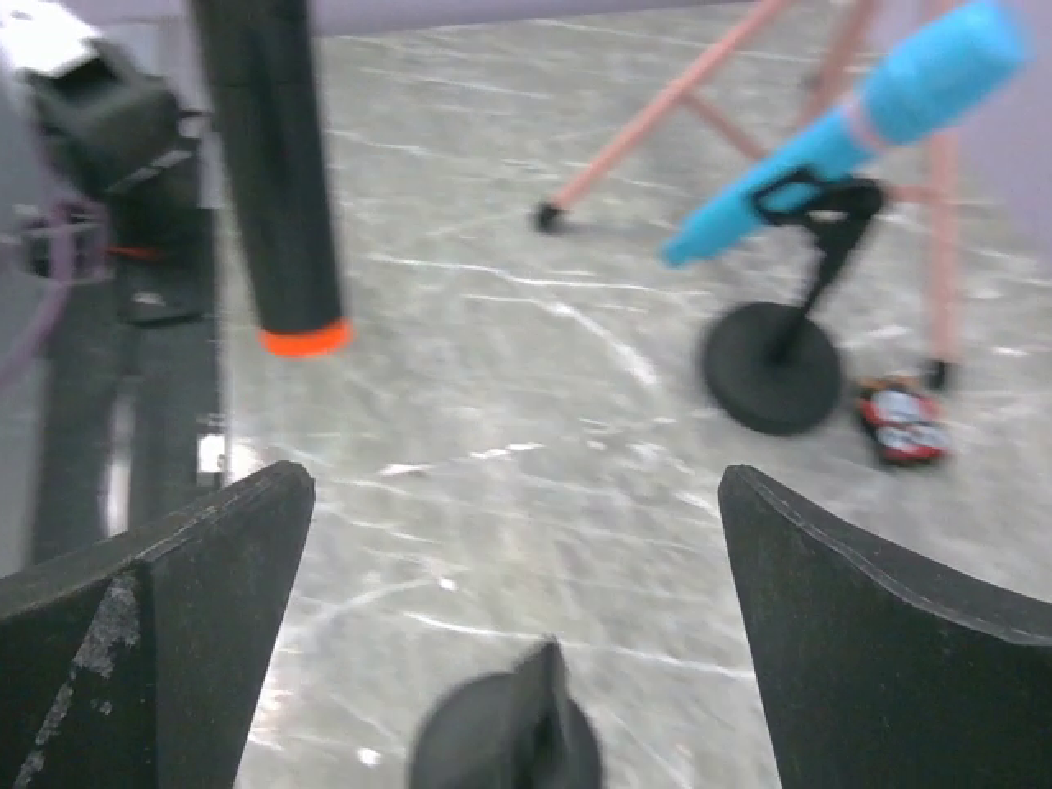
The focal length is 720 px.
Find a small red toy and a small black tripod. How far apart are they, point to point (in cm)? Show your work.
Small red toy: at (899, 411), depth ≈ 52.4 cm
Small black tripod: at (773, 369), depth ≈ 53.6 cm
Gap across the image ≈ 9.5 cm
Depth gap = 53.6 − 52.4 = 1.2 cm
Straight-line distance = √(gap across the image² + depth gap²) = √(9.5² + 1.2²) = 9.6 cm
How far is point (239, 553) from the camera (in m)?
0.117
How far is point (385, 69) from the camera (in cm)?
71.6
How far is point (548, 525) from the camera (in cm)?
48.0
